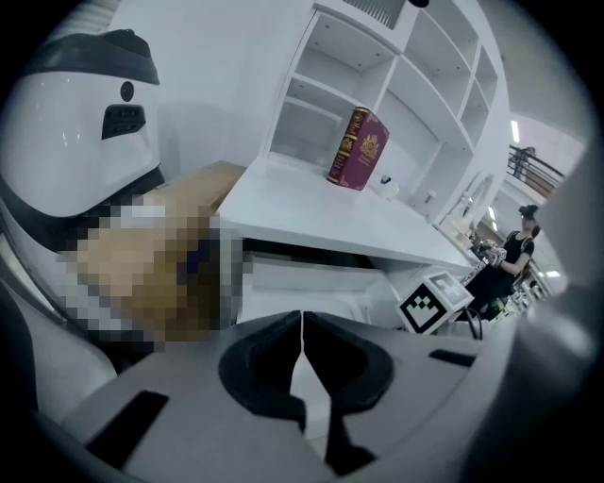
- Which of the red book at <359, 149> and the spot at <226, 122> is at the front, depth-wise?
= red book at <359, 149>
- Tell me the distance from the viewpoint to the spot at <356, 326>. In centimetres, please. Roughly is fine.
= 7
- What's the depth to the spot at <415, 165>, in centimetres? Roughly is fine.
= 71
